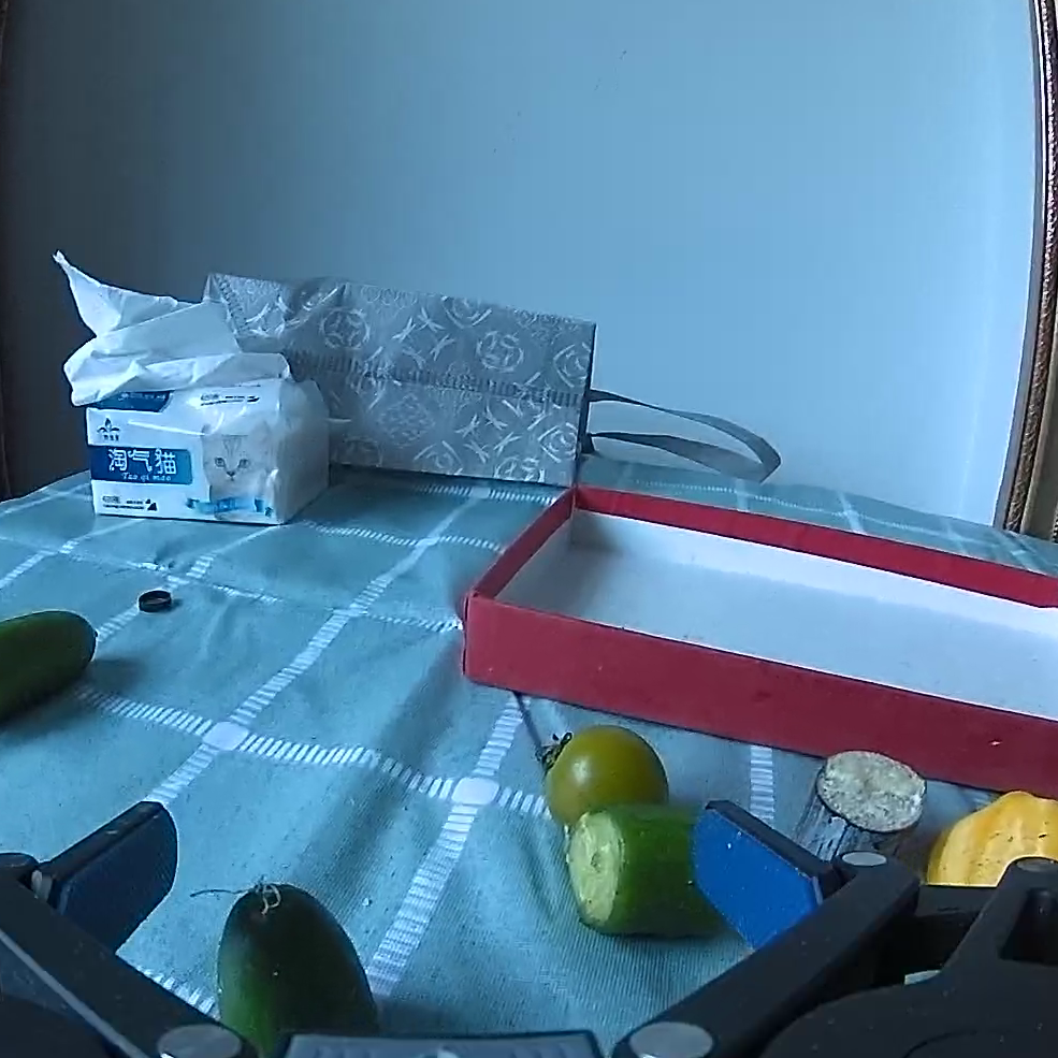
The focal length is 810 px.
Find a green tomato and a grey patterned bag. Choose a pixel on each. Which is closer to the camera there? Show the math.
Green tomato: pixel (604, 766), depth: about 21.2 cm
Grey patterned bag: pixel (431, 383), depth: about 54.6 cm
Compare the depths: 21.2 < 54.6
Closer to the camera: green tomato
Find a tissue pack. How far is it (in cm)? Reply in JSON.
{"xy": [240, 451], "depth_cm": 44.3}
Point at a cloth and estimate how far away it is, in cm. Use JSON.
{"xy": [299, 713], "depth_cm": 28.3}
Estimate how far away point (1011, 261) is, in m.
0.580
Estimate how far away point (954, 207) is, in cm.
61.0
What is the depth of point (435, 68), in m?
0.716
